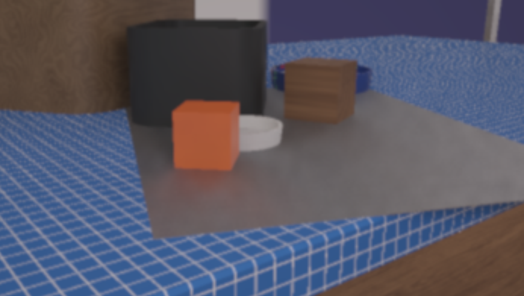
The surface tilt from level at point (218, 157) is 90 deg.
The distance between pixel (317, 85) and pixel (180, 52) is 11.5 centimetres.
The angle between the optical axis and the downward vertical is 74 deg.
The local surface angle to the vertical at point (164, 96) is 0 deg.
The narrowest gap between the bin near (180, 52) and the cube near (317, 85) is 1.8 centimetres.
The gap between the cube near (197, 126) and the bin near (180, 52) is 6.9 centimetres.
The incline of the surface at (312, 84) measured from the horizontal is 90 deg.
